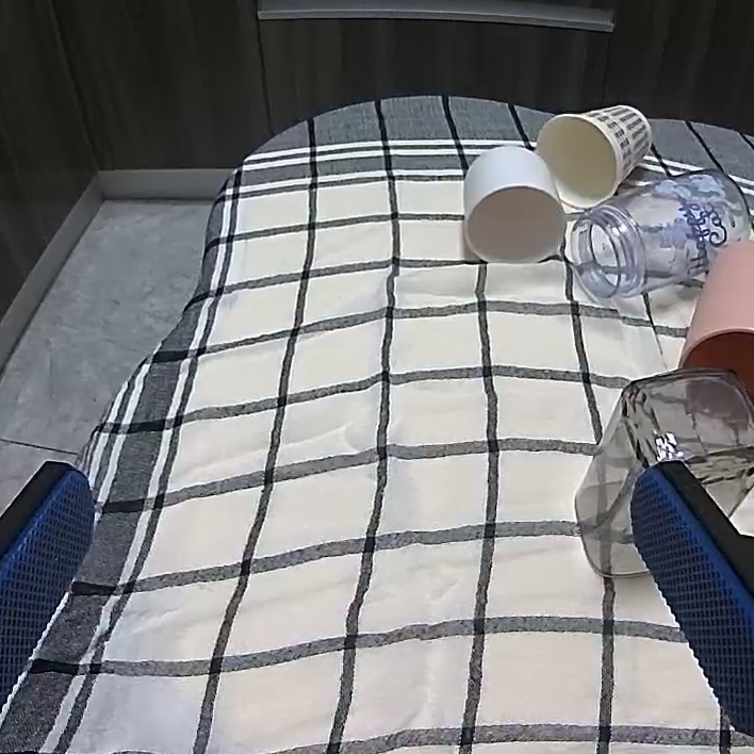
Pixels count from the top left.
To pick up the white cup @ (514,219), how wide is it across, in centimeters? 6.4 cm
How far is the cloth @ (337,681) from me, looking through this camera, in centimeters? 24.6 cm
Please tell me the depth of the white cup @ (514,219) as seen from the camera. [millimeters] 416 mm
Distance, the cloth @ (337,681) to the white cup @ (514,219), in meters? 0.295 m
